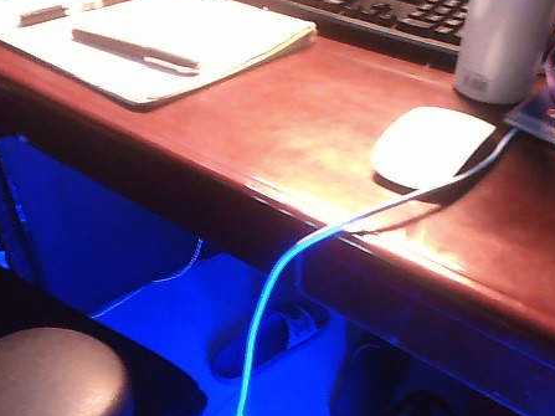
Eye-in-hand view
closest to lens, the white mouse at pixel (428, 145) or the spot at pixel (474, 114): white mouse at pixel (428, 145)
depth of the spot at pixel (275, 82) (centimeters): 48.1
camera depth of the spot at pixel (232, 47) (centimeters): 51.7
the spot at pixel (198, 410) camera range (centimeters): 53.5
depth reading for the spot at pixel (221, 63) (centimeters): 48.9
